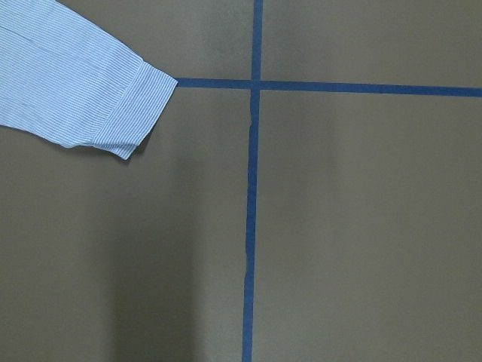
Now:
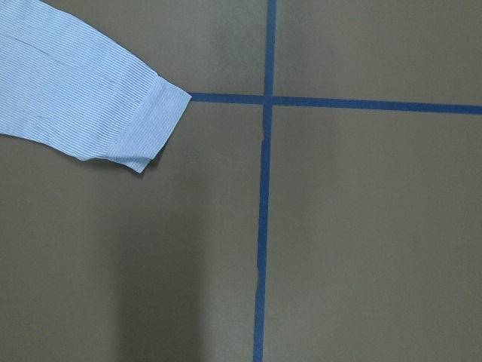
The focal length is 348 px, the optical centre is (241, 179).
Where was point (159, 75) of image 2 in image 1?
[144, 61]
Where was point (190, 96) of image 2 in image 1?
[176, 82]
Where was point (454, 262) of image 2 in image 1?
[447, 246]
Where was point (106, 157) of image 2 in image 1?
[91, 144]
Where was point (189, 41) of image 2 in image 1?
[175, 25]
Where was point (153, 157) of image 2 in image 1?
[138, 144]
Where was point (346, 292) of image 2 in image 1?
[336, 278]
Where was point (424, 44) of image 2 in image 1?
[414, 26]
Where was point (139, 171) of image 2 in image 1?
[125, 158]
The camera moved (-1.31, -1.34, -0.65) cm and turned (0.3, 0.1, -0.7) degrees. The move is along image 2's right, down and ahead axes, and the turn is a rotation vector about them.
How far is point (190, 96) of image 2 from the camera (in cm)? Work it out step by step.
In image 1: (176, 82)
Lens distortion: small
Without the rotation = (176, 82) rotated by (-0.3, -0.1, 0.7) degrees = (177, 83)
Shift in x = 177 - 190 = -13 px
Pixels from centre = 177 - 241 = -64 px
Depth = (focal length * move right - pixels from centre * move ahead) / shift = (348 * (-1.31) - (-64) * (-0.65)) / (-13) = (-455.88 - 41.6) / (-13) = -497.48 / (-13) = 38.3 cm
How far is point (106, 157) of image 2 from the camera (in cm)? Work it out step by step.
In image 1: (91, 144)
Lens distortion: small
Without the rotation = (91, 144) rotated by (-0.3, -0.1, 0.7) degrees = (91, 144)
Shift in x = 91 - 106 = -15 px
Pixels from centre = 91 - 241 = -150 px
Depth = (focal length * move right - pixels from centre * move ahead) / shift = (348 * (-1.31) - (-150) * (-0.65)) / (-15) = (-455.88 - 97.5) / (-15) = -553.38 / (-15) = 36.9 cm
